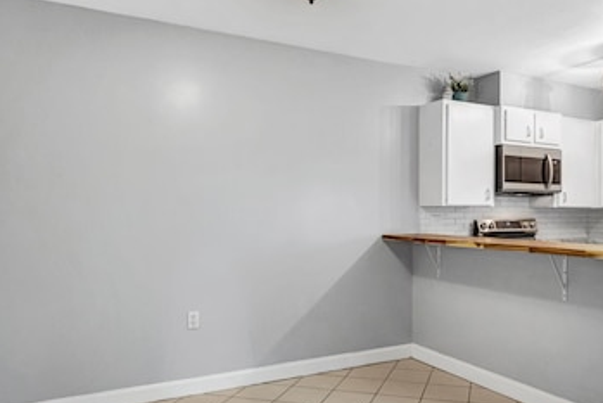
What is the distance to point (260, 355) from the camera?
12.3 feet

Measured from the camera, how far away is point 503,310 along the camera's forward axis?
3.31 m

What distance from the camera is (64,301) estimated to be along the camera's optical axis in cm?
325

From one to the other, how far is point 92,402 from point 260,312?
1.17m

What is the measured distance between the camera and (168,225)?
3.50 metres

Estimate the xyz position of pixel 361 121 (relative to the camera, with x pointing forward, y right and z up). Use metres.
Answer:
(4.16, 0.50, 0.64)

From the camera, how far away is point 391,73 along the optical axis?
4.31m

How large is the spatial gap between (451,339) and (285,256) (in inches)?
55.8

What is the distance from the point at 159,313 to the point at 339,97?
2.08 m

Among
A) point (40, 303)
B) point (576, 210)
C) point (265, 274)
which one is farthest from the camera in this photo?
point (576, 210)

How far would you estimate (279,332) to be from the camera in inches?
150

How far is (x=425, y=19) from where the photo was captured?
335 cm

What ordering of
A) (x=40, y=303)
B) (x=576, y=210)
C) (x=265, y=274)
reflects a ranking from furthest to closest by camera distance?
(x=576, y=210)
(x=265, y=274)
(x=40, y=303)

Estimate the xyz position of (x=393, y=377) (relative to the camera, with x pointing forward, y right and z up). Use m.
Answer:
(3.77, 0.69, -1.32)

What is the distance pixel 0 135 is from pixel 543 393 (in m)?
3.53

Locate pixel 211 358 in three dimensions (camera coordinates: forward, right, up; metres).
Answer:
(3.61, -0.60, -1.09)

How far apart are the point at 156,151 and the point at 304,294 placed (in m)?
1.47

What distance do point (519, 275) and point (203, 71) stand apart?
2510 mm

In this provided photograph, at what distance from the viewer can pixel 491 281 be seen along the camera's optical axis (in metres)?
3.41

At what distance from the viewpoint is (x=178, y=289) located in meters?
3.52

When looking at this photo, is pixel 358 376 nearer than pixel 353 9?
No

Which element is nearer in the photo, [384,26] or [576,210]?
[384,26]
